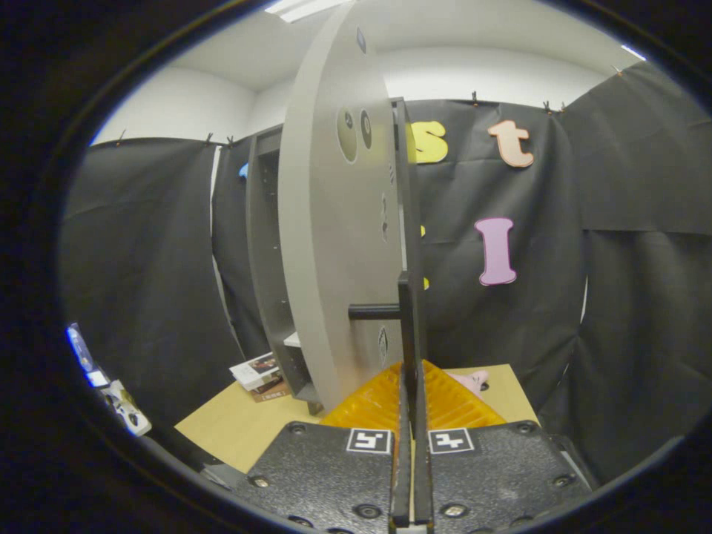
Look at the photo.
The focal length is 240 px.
Operator: Which is at less depth: the small boxes near (258, 374) or the spot at pixel (509, 397)? Reply in plain English.
Robot: the spot at pixel (509, 397)
Operator: What is the true 3D distance from the spot at pixel (273, 380) to the small boxes near (258, 374)? Reply in plain English.
Robot: I get 2.9 centimetres.
Operator: closest to cam between the spot at pixel (434, 343) and the spot at pixel (287, 366)? Reply in plain English.
Robot: The spot at pixel (287, 366) is closer to the camera.
Operator: depth from camera for the spot at pixel (529, 412)
Reply in plain English.
Robot: 19.2 centimetres, roughly.
Operator: ok so the spot at pixel (462, 432) and the spot at pixel (273, 380), which one is further away from the camera in this shot
Reply in plain English.
Robot: The spot at pixel (273, 380) is the farther one.
Operator: Between the spot at pixel (434, 343) and the spot at pixel (462, 432), what's the distance? Reply in plain English.
Robot: Approximately 40.2 centimetres.
Operator: Tell me the distance from the viewpoint to the spot at pixel (485, 441). Reply in plain English.
Robot: Roughly 4.4 centimetres.
Operator: Judging from the image, how far is the spot at pixel (485, 441) from the spot at pixel (287, 366)? Reply in plain English.
Robot: About 28.1 centimetres.
